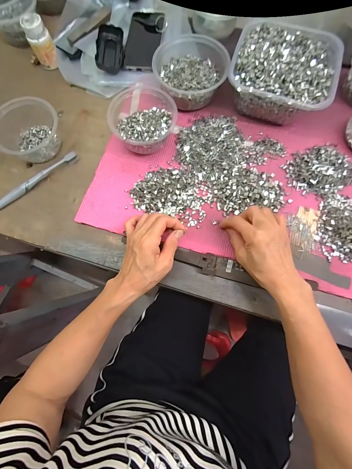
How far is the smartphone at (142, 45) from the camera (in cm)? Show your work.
Opposite edges: (150, 12), (137, 70)
Actual span parallel to the image plane: about 12.8 cm
Apparent span = sqrt((150 - 137)^2 + (70 - 12)^2) = 59 px
Focal length: about 230 px
Distance = focal length * actual span / apparent span = 230 * 12.8 / 59 = 49.9 cm
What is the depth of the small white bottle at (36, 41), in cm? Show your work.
Opposite edges: (26, 13), (54, 69)
Actual span parallel to the image plane: about 12.9 cm
Apparent span = sqrt((54 - 26)^2 + (69 - 13)^2) = 63 px
Distance = focal length * actual span / apparent span = 230 * 12.9 / 63 = 47.1 cm
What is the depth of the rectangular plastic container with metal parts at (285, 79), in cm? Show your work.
Opposite edges: (228, 72), (340, 72)
Actual span parallel to the image plane: about 20.7 cm
Apparent span = 340 - 228 = 112 px
Distance = focal length * actual span / apparent span = 230 * 20.7 / 112 = 42.5 cm
